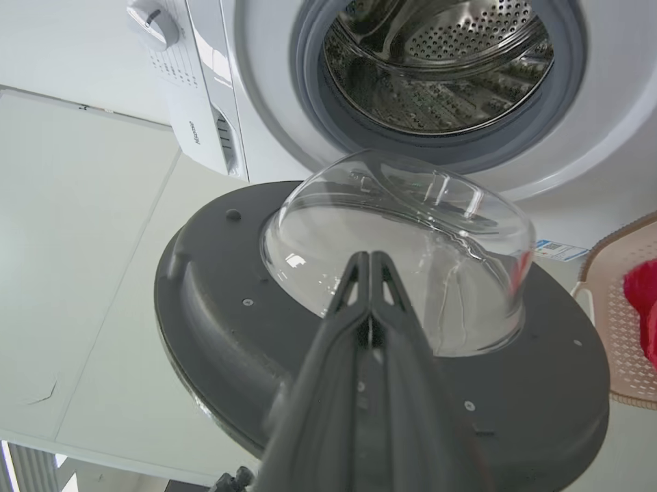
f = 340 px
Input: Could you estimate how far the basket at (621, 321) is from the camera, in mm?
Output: 474
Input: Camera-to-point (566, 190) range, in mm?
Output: 478
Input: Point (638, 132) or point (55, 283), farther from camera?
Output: point (55, 283)
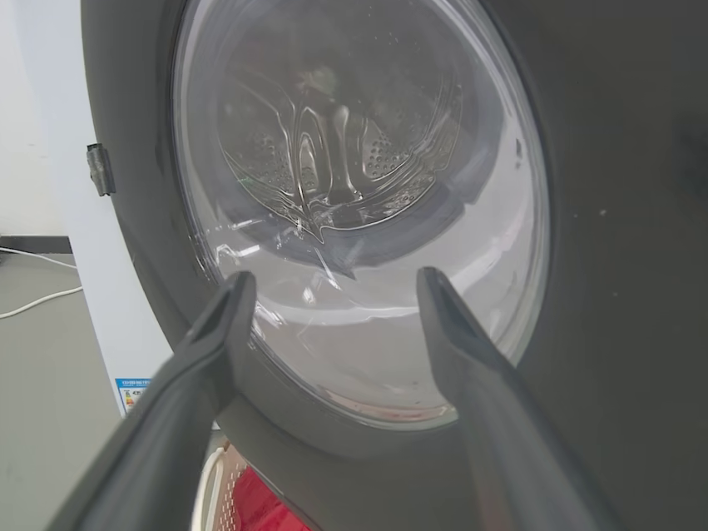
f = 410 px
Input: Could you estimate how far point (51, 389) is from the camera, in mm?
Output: 706
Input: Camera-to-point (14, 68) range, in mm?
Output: 811
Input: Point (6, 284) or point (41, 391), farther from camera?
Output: point (6, 284)
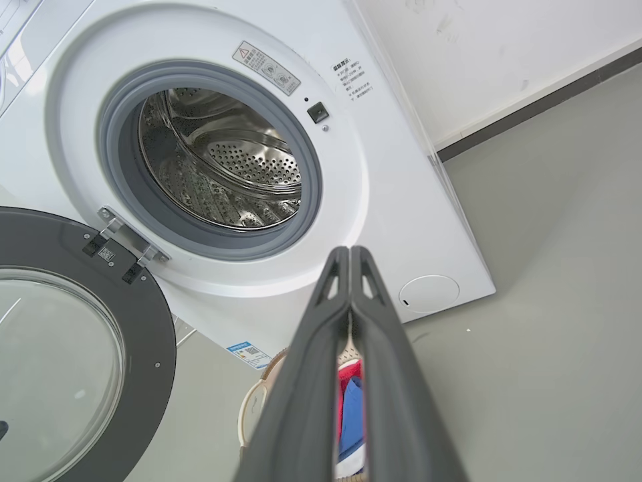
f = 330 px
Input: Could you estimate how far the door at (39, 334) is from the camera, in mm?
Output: 480
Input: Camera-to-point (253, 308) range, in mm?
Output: 692
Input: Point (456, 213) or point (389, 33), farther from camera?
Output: point (389, 33)
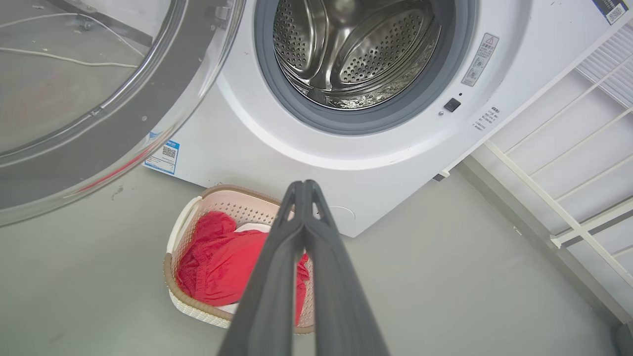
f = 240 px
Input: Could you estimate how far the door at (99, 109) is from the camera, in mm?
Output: 240
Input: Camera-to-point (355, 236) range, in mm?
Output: 738
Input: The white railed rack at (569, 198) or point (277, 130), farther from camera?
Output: white railed rack at (569, 198)
